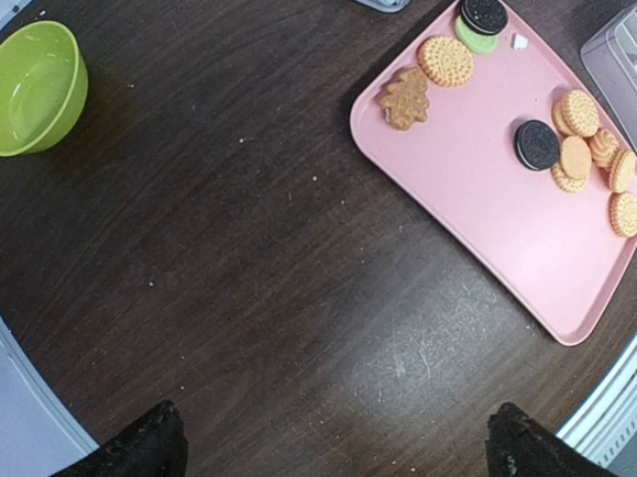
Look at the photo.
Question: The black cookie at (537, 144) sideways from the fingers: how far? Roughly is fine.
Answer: right: 18 centimetres

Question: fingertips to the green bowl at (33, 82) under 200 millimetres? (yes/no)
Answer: no

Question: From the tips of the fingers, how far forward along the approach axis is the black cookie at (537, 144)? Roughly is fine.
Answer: about 23 centimetres

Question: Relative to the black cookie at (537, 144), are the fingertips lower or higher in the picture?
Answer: lower

